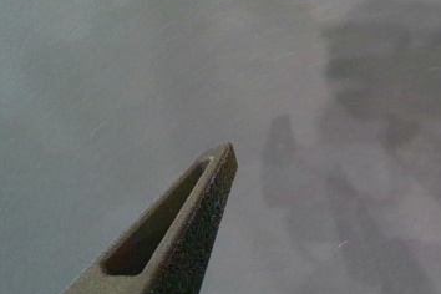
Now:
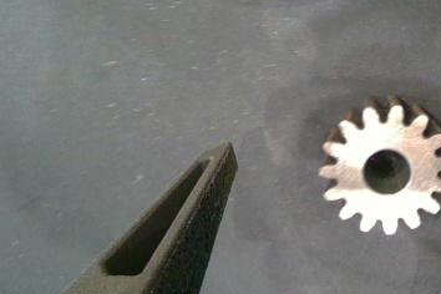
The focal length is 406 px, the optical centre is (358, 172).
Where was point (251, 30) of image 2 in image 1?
out of view
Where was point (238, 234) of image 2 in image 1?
[380, 49]
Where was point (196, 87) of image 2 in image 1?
out of view
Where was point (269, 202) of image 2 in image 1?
[417, 21]
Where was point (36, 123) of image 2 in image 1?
out of view
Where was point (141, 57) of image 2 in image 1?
out of view
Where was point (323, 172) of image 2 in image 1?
out of view
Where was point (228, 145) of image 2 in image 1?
on the gripper
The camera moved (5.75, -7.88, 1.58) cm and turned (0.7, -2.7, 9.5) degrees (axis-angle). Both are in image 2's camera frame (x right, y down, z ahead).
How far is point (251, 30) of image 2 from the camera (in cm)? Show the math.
In image 1: out of view, so can't triangulate
Estimated depth: about 13.8 cm
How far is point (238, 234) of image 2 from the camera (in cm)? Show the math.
In image 1: (380, 49)
Lens distortion: small
Corrected for the turn = (380, 49) rotated by (-0.7, 2.7, -9.5) degrees = (379, 51)
Shift in y = 51 - 234 = -183 px
Pixels from centre = 51 - 172 = -121 px
Depth = (focal length * move down - pixels from centre * move ahead) / shift = (406 * (-7.88) - (-121) * 1.58) / (-183) = (-3199.28 - (-191.18)) / (-183) = -3008.1 / (-183) = 16.4 cm
